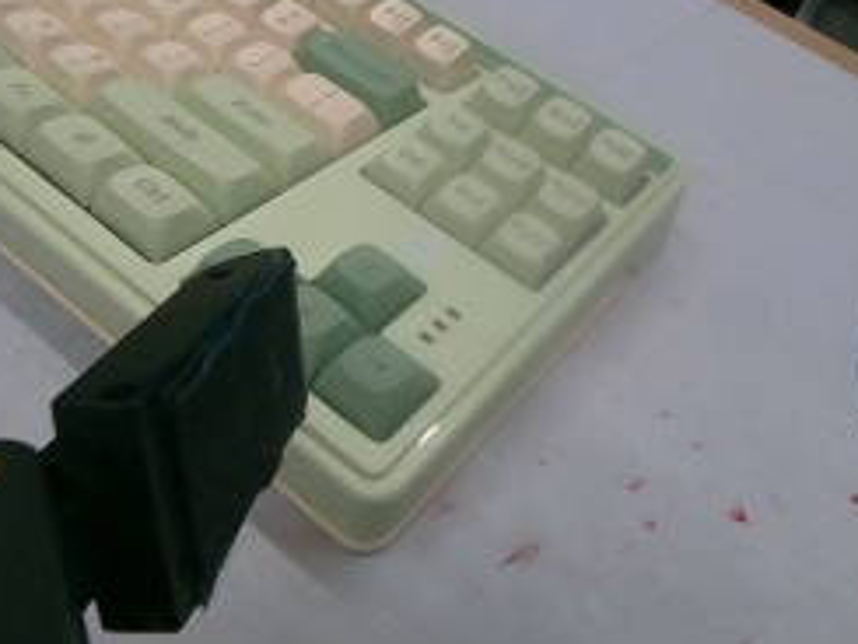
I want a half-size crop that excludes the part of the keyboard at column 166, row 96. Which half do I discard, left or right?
Left
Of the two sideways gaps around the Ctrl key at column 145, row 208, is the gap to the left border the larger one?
No
